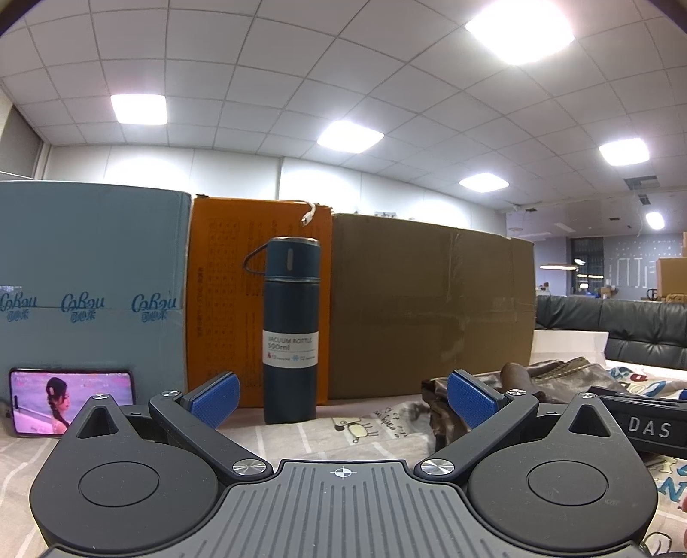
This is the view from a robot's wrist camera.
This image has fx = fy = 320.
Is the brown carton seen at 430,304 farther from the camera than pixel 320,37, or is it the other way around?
Pixel 320,37.
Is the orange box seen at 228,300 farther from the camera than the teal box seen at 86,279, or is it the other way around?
The orange box.
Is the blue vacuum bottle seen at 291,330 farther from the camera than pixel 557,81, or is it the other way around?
Pixel 557,81.
